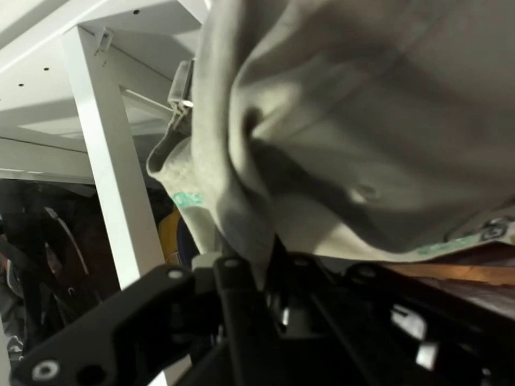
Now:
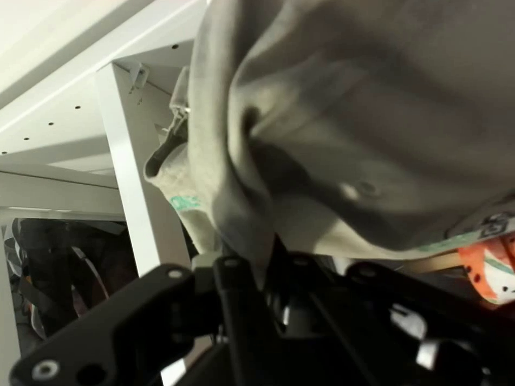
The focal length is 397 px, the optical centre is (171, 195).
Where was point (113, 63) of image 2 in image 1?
[79, 26]
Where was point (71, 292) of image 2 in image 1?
[44, 249]
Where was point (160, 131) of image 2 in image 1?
[124, 93]
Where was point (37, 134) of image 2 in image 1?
[7, 95]
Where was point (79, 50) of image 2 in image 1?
[47, 13]
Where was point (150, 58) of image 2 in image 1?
[113, 22]
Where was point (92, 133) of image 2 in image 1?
[61, 96]
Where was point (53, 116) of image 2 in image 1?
[23, 77]
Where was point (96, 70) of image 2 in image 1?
[63, 33]
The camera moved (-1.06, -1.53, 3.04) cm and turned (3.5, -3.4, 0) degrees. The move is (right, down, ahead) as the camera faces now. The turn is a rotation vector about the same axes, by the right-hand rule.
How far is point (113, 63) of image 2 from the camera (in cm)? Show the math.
Same point in image 1: (79, 26)
Lens distortion: small
With the camera's turn undone = (79, 26) rotated by (-3.5, 3.4, 0) degrees = (105, 56)
Disparity in x = 105 - 113 = -8 px, too small to triangulate
Estimated depth ≈ 27.0 cm
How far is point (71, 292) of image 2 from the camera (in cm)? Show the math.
Same point in image 1: (44, 249)
Lens distortion: small
With the camera's turn undone = (44, 249) rotated by (-3.5, 3.4, 0) degrees = (68, 273)
Disparity in y = 273 - 292 = -19 px
Pixels from centre = 273 - 195 = 78 px
Depth = (focal length · move down - pixels from centre · move ahead) / disparity = (397 · (-1.53) - 78 · 3.04) / (-19) = (-607.41 - 237.12) / (-19) = -844.53 / (-19) = 44.4 cm
